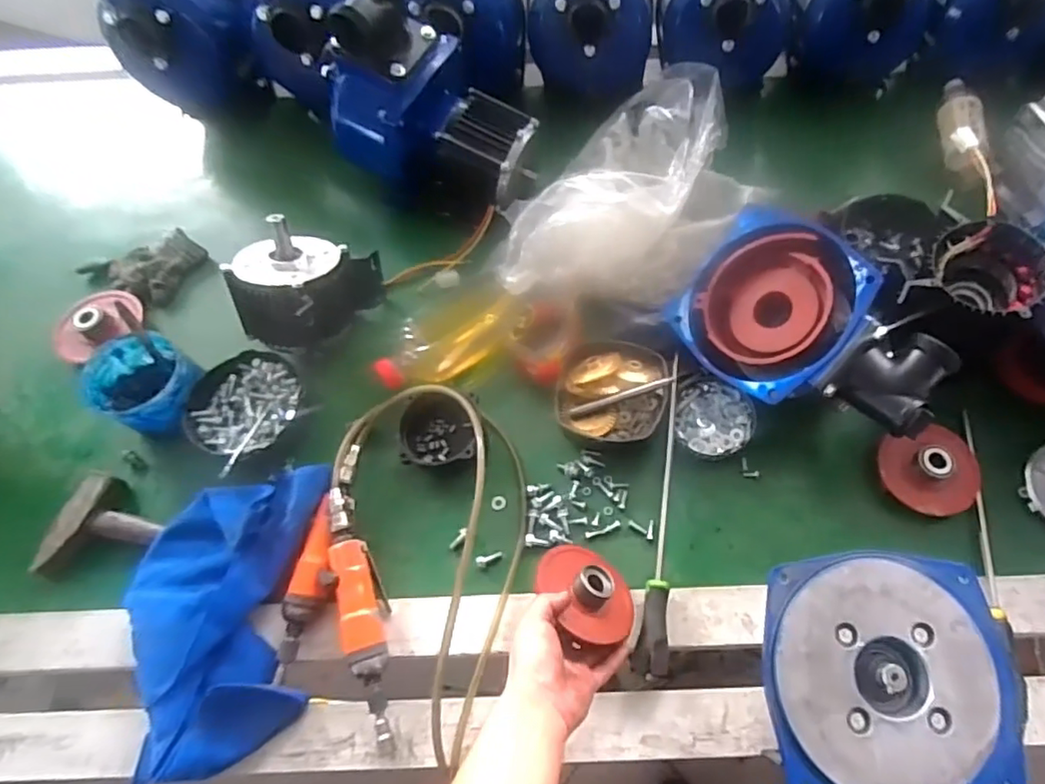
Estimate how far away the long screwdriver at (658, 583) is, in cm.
70.4
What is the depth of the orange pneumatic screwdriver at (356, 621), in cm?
65.9
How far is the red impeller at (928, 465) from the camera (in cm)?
71.4
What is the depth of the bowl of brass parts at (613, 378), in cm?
76.1
